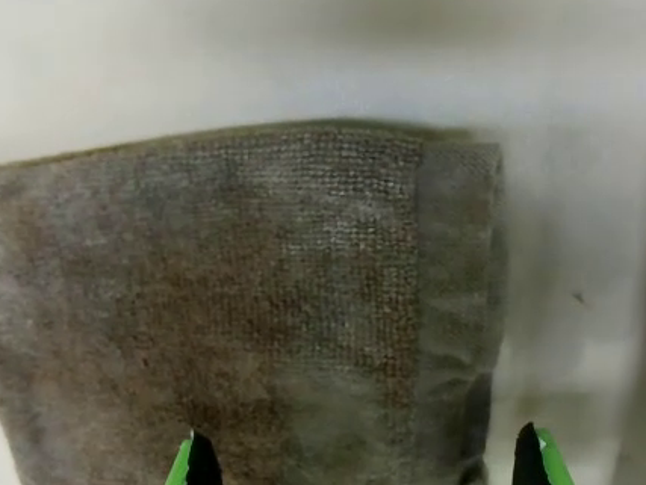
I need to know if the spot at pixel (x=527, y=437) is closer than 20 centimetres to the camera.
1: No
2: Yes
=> 2
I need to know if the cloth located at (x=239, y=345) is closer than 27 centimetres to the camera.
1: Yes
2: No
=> 1
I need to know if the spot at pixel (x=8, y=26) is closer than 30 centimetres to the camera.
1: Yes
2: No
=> 1
